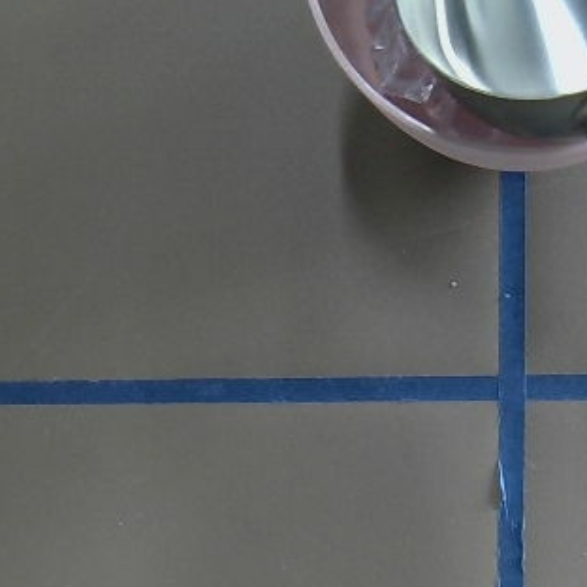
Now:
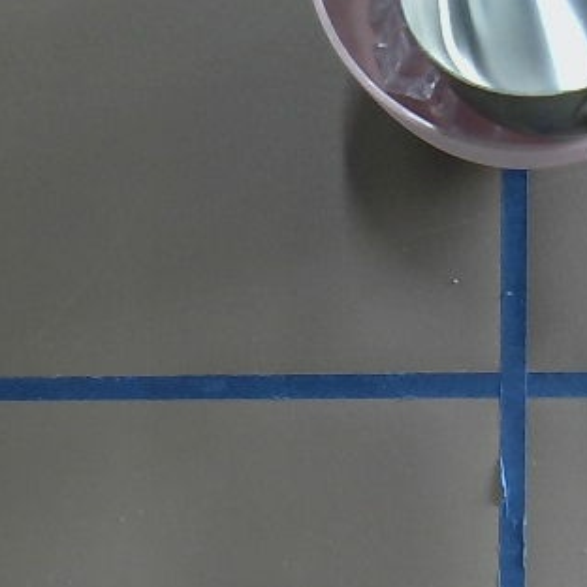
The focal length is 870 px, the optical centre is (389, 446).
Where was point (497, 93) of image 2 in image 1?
[494, 96]
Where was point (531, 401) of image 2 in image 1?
[530, 404]
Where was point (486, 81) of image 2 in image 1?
[483, 85]
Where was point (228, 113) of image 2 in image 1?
[225, 116]
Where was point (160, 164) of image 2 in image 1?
[157, 167]
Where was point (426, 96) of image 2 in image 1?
[423, 99]
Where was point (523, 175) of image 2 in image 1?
[521, 178]
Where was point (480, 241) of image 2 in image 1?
[478, 244]
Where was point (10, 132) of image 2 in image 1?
[6, 135]
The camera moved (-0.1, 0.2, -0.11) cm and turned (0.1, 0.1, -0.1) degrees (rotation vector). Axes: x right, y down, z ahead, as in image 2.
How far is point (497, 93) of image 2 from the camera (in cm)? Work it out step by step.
Same point in image 1: (494, 96)
Lens distortion: small
Corrected for the turn = (494, 96) rotated by (-0.1, -0.1, 0.1) degrees = (493, 98)
Disparity in y = 98 - 93 = 5 px, too small to triangulate
Depth by eye ≈ 24.9 cm
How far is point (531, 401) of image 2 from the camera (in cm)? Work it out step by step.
Same point in image 1: (530, 404)
Lens distortion: small
Corrected for the turn = (530, 404) rotated by (-0.1, -0.1, 0.1) degrees = (529, 406)
Disparity in y = 406 - 401 = 5 px, too small to triangulate
Depth by eye ≈ 33.6 cm
